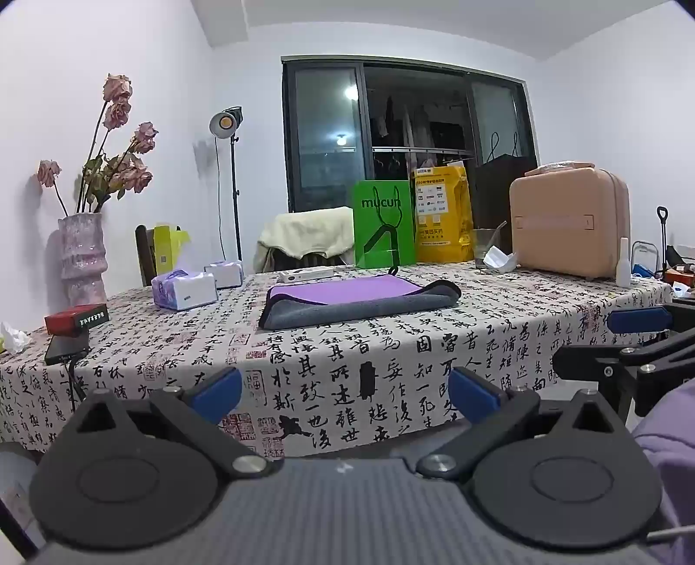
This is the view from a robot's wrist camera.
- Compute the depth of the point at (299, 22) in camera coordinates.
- About 200.8 centimeters.
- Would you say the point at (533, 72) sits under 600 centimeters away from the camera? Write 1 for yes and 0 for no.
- 1
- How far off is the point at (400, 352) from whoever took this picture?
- About 34.5 centimeters.
